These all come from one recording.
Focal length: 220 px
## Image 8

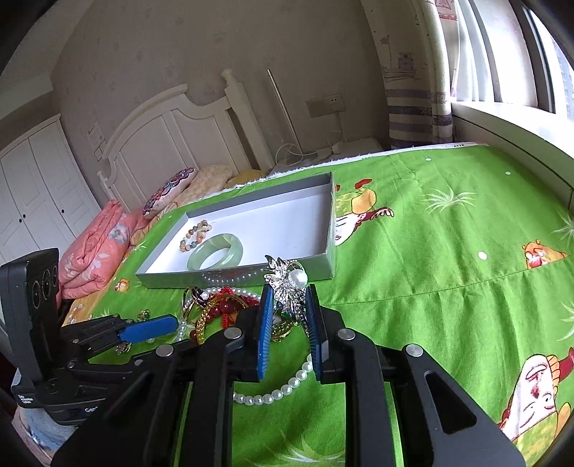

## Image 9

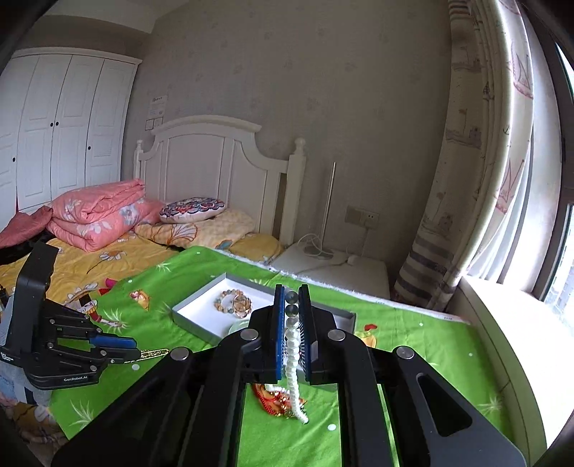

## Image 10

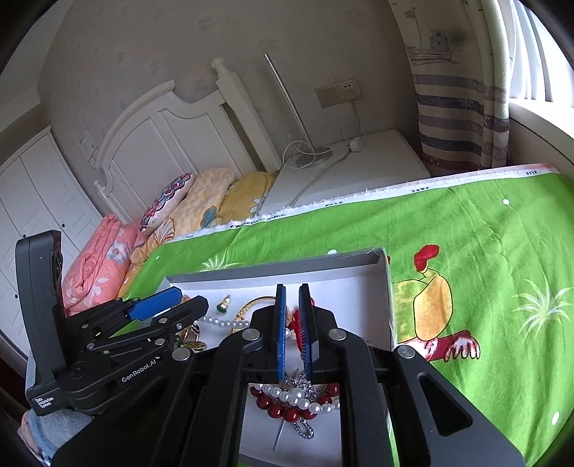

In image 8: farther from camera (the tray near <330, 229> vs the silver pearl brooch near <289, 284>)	the tray
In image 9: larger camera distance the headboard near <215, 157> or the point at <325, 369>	the headboard near <215, 157>
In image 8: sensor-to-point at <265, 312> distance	89 mm
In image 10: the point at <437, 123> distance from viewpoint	437 mm
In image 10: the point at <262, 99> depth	790 mm
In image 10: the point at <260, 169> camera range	1006 mm
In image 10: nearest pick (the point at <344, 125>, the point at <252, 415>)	the point at <252, 415>
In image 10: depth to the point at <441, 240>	175 mm
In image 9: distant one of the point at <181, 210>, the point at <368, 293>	the point at <181, 210>
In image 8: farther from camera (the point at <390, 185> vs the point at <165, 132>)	the point at <165, 132>
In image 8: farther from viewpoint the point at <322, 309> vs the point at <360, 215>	the point at <360, 215>
